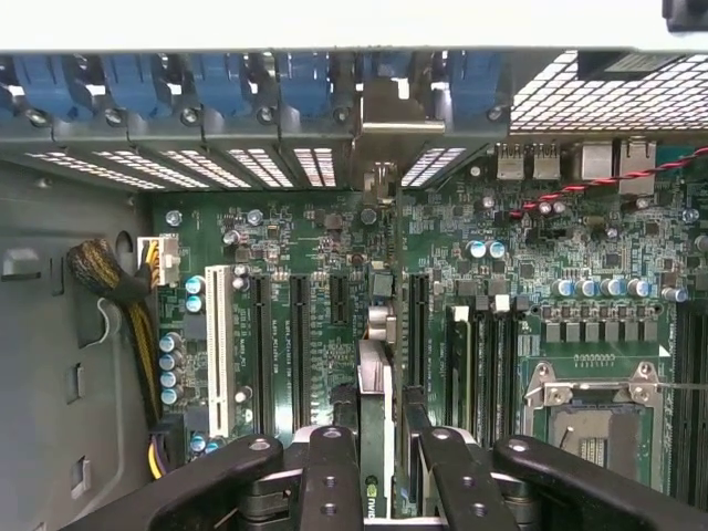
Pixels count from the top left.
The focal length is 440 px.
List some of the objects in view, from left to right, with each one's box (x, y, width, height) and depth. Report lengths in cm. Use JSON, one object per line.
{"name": "blue plastic clip", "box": [13, 55, 80, 67], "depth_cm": 10.2}
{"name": "black cable bundle", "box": [67, 239, 95, 187], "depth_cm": 15.9}
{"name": "blue plastic clip", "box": [101, 54, 72, 65], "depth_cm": 10.2}
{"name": "green computer motherboard", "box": [154, 166, 554, 325], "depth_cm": 22.5}
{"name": "blue capacitor", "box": [185, 295, 19, 18], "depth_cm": 22.1}
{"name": "blue plastic clip", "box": [189, 53, 63, 63], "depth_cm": 10.0}
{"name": "blue capacitor", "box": [189, 434, 18, 20], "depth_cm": 22.5}
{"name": "white expansion slot", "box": [205, 266, 31, 171], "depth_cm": 21.4}
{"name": "blue capacitor", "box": [205, 438, 21, 16], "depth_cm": 22.6}
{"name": "black expansion slot", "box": [250, 275, 24, 160], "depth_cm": 22.6}
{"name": "blue plastic clip", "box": [278, 53, 53, 65], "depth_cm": 10.2}
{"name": "black memory slot", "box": [290, 275, 21, 158], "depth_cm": 21.9}
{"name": "black expansion slot", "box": [330, 273, 20, 52], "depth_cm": 22.0}
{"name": "blue plastic clip", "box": [364, 52, 48, 28], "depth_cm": 10.4}
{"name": "black expansion slot", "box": [408, 274, 22, 115], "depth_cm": 22.3}
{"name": "black expansion slot", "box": [446, 306, 34, 128], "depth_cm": 22.4}
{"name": "blue plastic clip", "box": [447, 51, 54, 70], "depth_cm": 10.2}
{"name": "black memory slot", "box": [499, 312, 20, 125], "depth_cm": 23.0}
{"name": "blue capacitor", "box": [551, 279, 23, 19], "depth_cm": 22.3}
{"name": "black expansion slot", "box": [670, 303, 38, 207], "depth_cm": 23.4}

